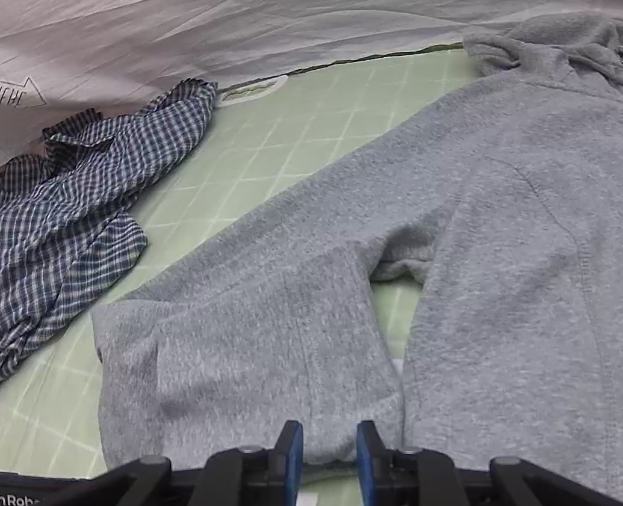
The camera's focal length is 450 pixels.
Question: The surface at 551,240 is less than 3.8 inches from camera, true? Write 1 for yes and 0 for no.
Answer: 0

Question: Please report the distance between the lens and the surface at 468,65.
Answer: It's roughly 398 millimeters from the lens.

